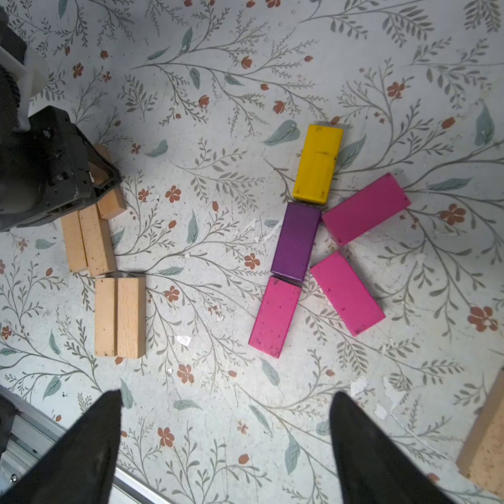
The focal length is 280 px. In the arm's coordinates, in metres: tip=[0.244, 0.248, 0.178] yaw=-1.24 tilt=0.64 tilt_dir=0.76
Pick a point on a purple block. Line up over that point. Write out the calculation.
Purple block: pixel (295, 242)
Spot straight below the gripper: (282, 331)
Error right in the picture: about 0.012 m
Error up in the picture: about 0.070 m
Picture right, in the arm's axes = (cos(yaw), sin(yaw)) = (cos(-1.24), sin(-1.24)) = (0.325, -0.946)
Picture up, in the arm's axes = (-sin(yaw), cos(yaw)) = (0.946, 0.325)
Move = error right * picture right + error up * picture up = 0.012 * (0.325, -0.946) + 0.070 * (0.946, 0.325) = (0.070, 0.011) m
Goal = tip + move = (0.244, 0.248) + (0.070, 0.011) = (0.314, 0.259) m
Length of the move = sqrt(0.070^2 + 0.011^2) = 0.071 m
Lined up before moving (within 0.02 m)? 0.071 >= 0.02, so no
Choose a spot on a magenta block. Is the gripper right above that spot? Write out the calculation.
Magenta block: pixel (274, 318)
Spot straight below the gripper: (282, 331)
Error right in the picture: about -0.006 m
Error up in the picture: about 0.010 m
Picture right, in the arm's axes = (cos(yaw), sin(yaw)) = (cos(-1.24), sin(-1.24)) = (0.325, -0.946)
Picture up, in the arm's axes = (-sin(yaw), cos(yaw)) = (0.946, 0.325)
Move = error right * picture right + error up * picture up = -0.006 * (0.325, -0.946) + 0.010 * (0.946, 0.325) = (0.008, 0.009) m
Goal = tip + move = (0.244, 0.248) + (0.008, 0.009) = (0.252, 0.257) m
Length of the move = sqrt(0.008^2 + 0.009^2) = 0.012 m
Lined up (within 0.02 m)? 0.012 < 0.02, so yes
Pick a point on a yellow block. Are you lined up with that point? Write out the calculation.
Yellow block: pixel (318, 164)
Spot straight below the gripper: (282, 331)
Error right in the picture: about 0.032 m
Error up in the picture: about 0.132 m
Picture right, in the arm's axes = (cos(yaw), sin(yaw)) = (cos(-1.24), sin(-1.24)) = (0.325, -0.946)
Picture up, in the arm's axes = (-sin(yaw), cos(yaw)) = (0.946, 0.325)
Move = error right * picture right + error up * picture up = 0.032 * (0.325, -0.946) + 0.132 * (0.946, 0.325) = (0.135, 0.013) m
Goal = tip + move = (0.244, 0.248) + (0.135, 0.013) = (0.379, 0.261) m
Length of the move = sqrt(0.135^2 + 0.013^2) = 0.136 m
Lined up (within 0.02 m)? 0.136 >= 0.02, so no
